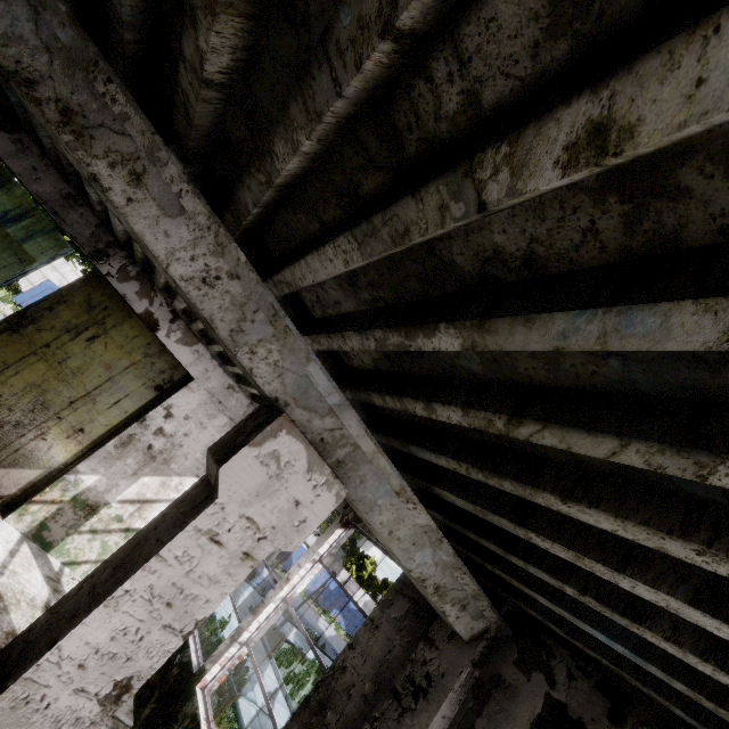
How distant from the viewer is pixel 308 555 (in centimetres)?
632

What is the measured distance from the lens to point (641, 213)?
37.8 inches

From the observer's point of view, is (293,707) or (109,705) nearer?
(109,705)

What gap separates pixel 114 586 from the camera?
208 centimetres

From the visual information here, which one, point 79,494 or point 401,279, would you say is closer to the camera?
point 401,279

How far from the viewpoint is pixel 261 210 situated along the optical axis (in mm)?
2209

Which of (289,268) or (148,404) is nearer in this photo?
(289,268)

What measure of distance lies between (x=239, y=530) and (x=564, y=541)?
198 cm

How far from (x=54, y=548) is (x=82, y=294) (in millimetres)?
4793

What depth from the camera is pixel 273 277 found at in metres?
2.61

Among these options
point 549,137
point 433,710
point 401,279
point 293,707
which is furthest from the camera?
point 293,707

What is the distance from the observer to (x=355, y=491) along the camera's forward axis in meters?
2.92

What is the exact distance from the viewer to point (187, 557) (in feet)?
7.23

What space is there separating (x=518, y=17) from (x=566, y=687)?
4.57 m

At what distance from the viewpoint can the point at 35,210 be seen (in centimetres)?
760

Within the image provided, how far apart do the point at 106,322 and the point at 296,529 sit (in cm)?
696

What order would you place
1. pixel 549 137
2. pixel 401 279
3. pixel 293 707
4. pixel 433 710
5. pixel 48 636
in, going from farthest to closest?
pixel 293 707, pixel 433 710, pixel 48 636, pixel 401 279, pixel 549 137

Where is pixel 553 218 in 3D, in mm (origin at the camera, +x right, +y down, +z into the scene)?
(584, -454, 1130)

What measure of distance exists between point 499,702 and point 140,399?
25.2 feet

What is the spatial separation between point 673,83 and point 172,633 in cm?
311

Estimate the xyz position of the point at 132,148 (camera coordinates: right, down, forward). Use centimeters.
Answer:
(-129, -120, 203)

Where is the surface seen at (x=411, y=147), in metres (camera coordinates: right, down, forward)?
(0.17, -0.79, 1.32)

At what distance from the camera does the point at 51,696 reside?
1.89m
